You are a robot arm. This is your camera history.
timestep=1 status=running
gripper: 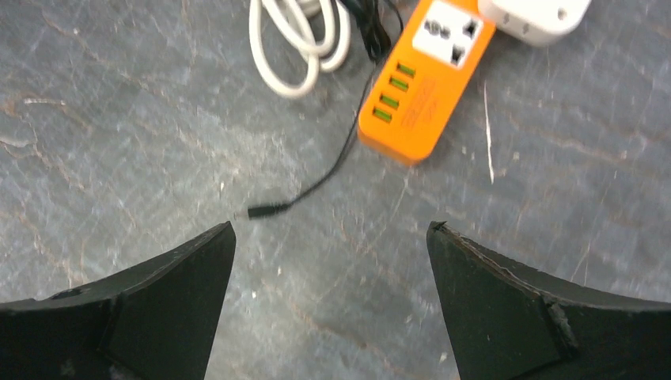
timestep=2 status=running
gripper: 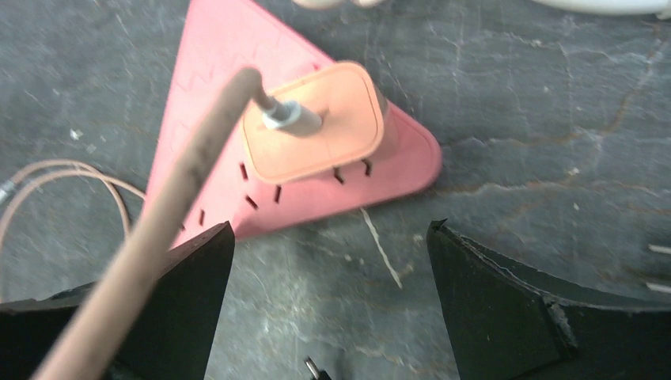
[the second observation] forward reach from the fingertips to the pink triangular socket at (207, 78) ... 6.2 centimeters
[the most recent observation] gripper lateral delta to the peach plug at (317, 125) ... left 0.3 centimeters
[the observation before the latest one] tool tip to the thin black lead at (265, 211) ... 10.1 centimeters
